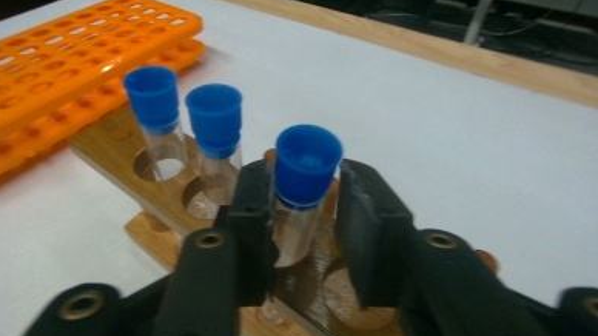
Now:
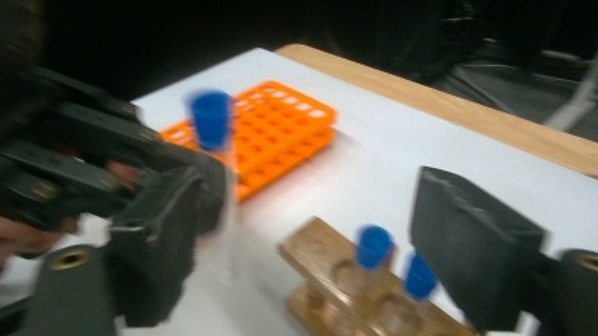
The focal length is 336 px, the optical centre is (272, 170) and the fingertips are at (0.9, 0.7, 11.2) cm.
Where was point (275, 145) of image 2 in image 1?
[117, 56]
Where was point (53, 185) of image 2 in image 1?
out of view
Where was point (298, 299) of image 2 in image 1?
[139, 224]
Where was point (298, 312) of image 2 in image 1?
[138, 237]
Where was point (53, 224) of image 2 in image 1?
out of view
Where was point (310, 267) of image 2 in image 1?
[110, 159]
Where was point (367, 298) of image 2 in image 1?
[176, 183]
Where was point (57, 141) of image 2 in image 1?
out of view
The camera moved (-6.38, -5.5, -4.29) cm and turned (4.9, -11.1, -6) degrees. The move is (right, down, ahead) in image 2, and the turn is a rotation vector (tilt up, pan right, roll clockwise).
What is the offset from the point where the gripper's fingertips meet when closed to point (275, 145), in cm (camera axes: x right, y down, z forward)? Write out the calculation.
Same point in image 1: (117, 56)
Lens distortion: small
With the camera's turn undone = (117, 56) rotated by (-4.9, 11.1, 6) degrees = (203, 82)
Disparity in x = 203 - 275 = -72 px
Pixels from centre = 203 - 272 = -69 px
Depth = (focal length * move right - pixels from centre * move ahead) / disparity = (336 * (-6.38) - (-69) * (-4.29)) / (-72) = (-2143.68 - 296.01) / (-72) = -2439.69 / (-72) = 33.9 cm
Right of the camera = (x - centre x) * depth / focal length = (275 - 272) * 33.9 / 336 = 0.3 cm
Down from the camera = (y - centre y) * depth / focal length = (145 - 170) * 33.9 / 336 = -2.5 cm
From the fingertips = (right, down, depth) - fingertips = (0.3, -2.5, 33.9) - (0.9, 0.7, 11.2) = (-0.6, -3.2, 22.7) cm
Between the fingers? no
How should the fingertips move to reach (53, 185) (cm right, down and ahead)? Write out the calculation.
Same point in image 1: out of view, so can't triangulate
Depth by eye: about 13.0 cm
Right of the camera = (x - centre x) * depth / focal length = (53 - 272) * 13.0 / 336 = -8.5 cm
Down from the camera = (y - centre y) * depth / focal length = (185 - 170) * 13.0 / 336 = 0.6 cm
From the fingertips = (right, down, depth) - fingertips = (-8.5, 0.6, 13.0) - (0.9, 0.7, 11.2) = (-9.4, -0.1, 1.8) cm
Between the fingers? no
